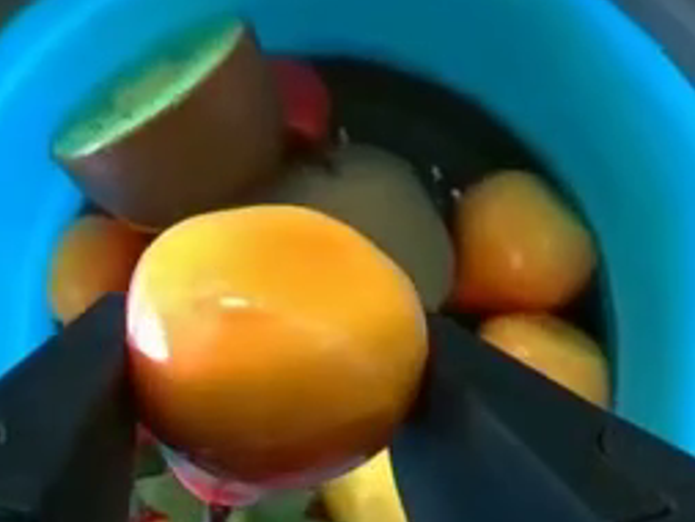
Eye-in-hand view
From where this photo was taken, how far away is point (245, 28) (inches)? Just the number. 6.9
From where this photo was taken, how far away is the orange fruit at (276, 336) (inches)? Just the number. 3.1
From where this photo was taken, how far away is point (1, 292) (inches)? Just the number. 8.3
